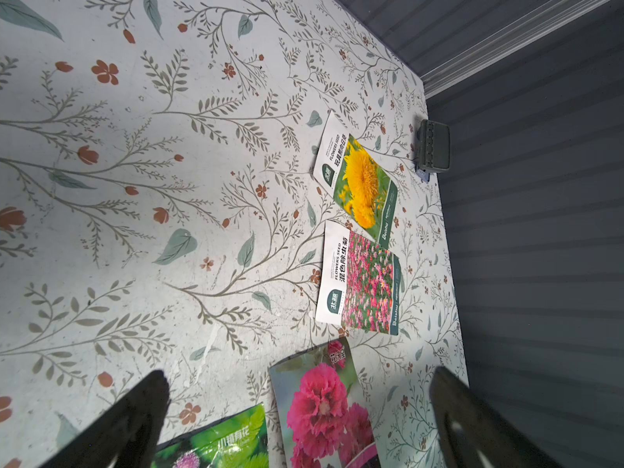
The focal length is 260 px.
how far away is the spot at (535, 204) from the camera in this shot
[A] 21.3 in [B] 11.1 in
[A]
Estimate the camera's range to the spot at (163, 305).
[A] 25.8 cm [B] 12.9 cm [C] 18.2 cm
[C]
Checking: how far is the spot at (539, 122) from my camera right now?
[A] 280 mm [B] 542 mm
[B]
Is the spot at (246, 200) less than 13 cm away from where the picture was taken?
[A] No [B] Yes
[A]
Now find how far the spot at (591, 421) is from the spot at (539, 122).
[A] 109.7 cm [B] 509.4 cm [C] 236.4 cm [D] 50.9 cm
[D]
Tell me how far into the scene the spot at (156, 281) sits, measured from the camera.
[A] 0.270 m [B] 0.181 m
[B]
